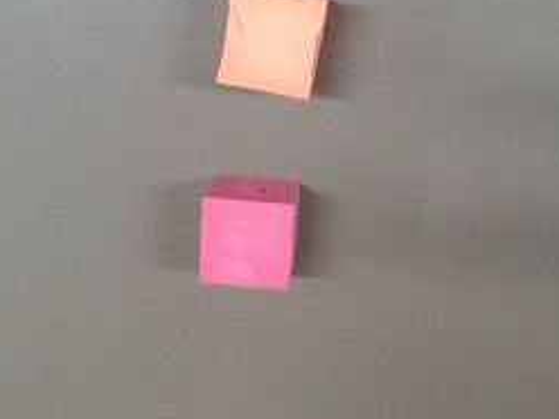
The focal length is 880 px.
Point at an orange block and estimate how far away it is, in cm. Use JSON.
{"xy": [273, 25], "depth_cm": 53.9}
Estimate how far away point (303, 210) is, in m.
0.62
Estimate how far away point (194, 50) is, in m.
0.60
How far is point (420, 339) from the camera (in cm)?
64.1
